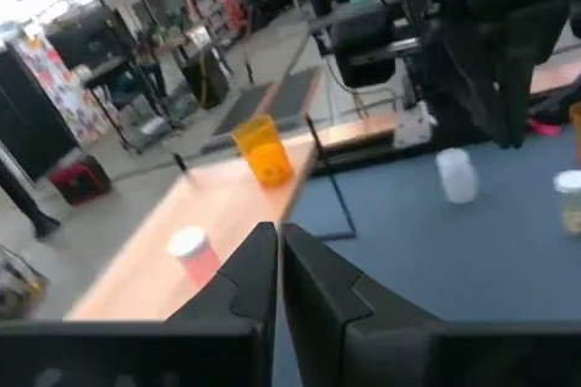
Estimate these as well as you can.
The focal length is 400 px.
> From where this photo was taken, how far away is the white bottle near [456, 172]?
45.7 cm
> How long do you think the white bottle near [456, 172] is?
6.8 cm
